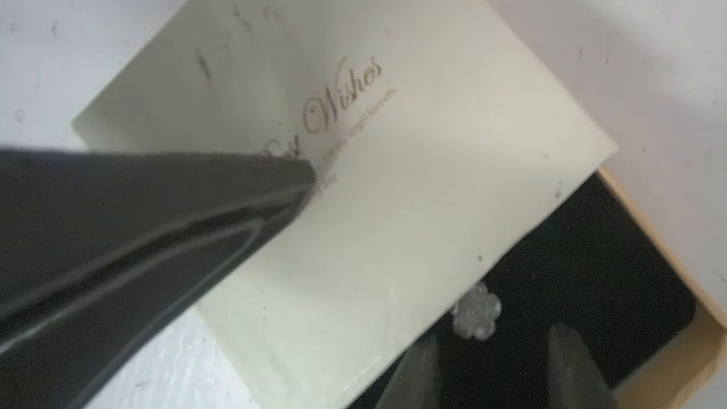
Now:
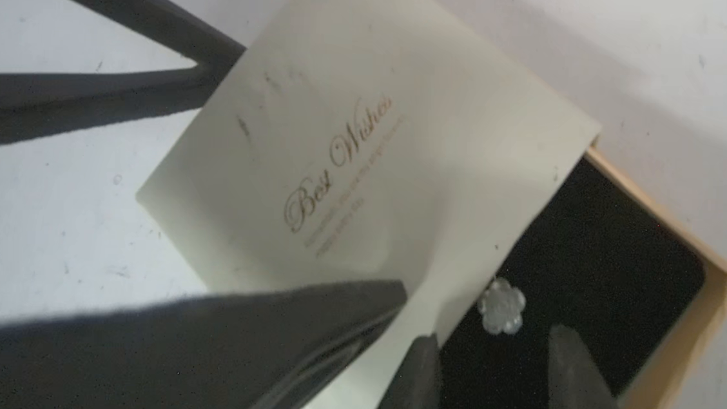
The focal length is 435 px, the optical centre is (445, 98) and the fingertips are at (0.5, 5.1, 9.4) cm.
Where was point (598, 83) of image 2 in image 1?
[557, 9]
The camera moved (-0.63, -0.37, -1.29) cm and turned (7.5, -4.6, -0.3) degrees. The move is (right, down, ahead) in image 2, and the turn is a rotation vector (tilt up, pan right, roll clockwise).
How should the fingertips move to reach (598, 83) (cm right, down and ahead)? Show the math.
Match in image 1: (557, 9)
Lens distortion: small, but non-square pixels can throw off triangulation
Depth by eye ~ 13.8 cm
Right of the camera = (x - centre x) * depth / focal length = (598 - 445) * 13.8 / 435 = 4.9 cm
Down from the camera = (y - centre y) * depth / focal length = (83 - 98) * 13.8 / 435 = -0.5 cm
From the fingertips = (right, down, depth) - fingertips = (4.9, -0.5, 13.8) - (0.5, 5.1, 9.4) = (4.4, -5.6, 4.4) cm
Between the fingers? no
